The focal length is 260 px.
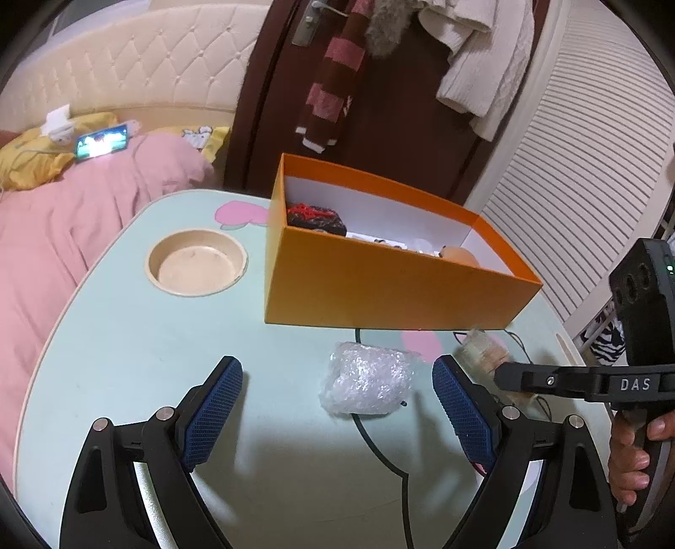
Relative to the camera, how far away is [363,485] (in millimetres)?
95

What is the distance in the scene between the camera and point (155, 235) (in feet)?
0.567

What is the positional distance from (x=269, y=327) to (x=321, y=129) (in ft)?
1.916

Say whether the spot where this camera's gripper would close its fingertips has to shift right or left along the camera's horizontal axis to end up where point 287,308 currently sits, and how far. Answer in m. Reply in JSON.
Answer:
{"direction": "left", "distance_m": 0.028}

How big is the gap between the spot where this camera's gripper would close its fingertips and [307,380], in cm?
2.1

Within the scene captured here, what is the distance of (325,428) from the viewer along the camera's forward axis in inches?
4.46

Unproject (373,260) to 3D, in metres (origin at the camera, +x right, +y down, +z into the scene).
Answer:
(0.018, -0.013, 0.130)

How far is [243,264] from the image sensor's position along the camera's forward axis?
18.1cm

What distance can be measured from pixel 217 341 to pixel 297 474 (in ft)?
0.263

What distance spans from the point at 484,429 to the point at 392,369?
0.060 meters

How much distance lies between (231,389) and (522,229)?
0.812 metres

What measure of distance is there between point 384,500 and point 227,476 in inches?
2.85

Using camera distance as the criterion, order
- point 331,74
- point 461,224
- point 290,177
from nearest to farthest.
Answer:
1. point 290,177
2. point 461,224
3. point 331,74

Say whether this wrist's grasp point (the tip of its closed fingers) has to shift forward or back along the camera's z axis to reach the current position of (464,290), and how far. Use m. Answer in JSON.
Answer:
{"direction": "forward", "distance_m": 0.034}

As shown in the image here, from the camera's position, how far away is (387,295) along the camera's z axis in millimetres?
153

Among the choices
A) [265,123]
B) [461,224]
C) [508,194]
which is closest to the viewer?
[461,224]

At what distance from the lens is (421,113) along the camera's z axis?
0.604m

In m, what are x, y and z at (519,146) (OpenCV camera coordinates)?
(0.597, -0.457, 0.598)

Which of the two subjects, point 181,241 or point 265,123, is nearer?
point 181,241

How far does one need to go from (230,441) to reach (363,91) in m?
0.758

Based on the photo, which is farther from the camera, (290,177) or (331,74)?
(331,74)

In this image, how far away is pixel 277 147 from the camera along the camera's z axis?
0.650m

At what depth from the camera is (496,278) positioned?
0.537 feet

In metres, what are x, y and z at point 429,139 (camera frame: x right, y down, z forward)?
(0.281, -0.446, 0.665)

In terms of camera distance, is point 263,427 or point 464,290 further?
point 464,290

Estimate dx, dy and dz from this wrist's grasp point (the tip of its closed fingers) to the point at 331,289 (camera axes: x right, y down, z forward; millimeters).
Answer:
(-3, -33, 8)

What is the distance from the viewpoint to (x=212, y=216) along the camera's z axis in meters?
0.215
